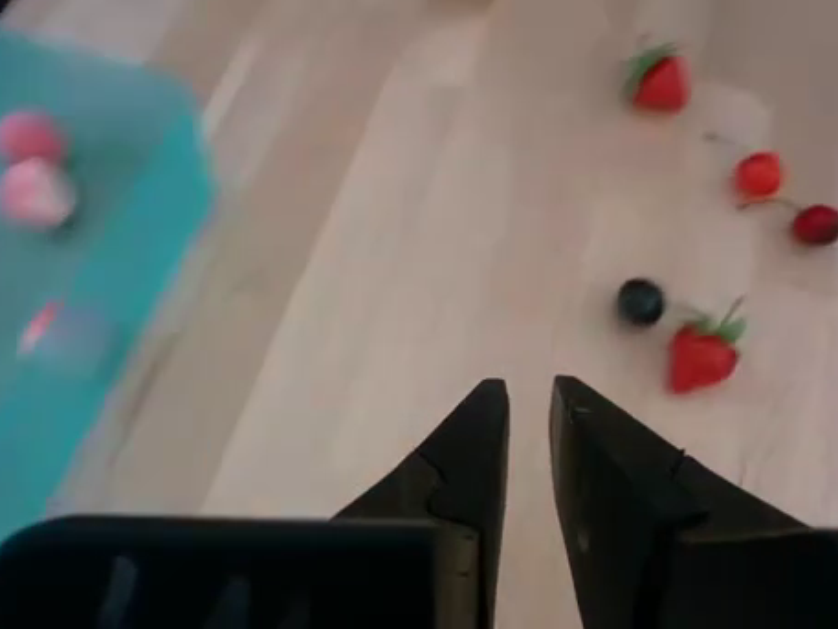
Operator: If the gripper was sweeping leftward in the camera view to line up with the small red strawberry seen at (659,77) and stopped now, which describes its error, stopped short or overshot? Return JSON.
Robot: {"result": "overshot"}
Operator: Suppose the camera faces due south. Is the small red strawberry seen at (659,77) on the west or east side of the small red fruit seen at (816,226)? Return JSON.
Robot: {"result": "east"}
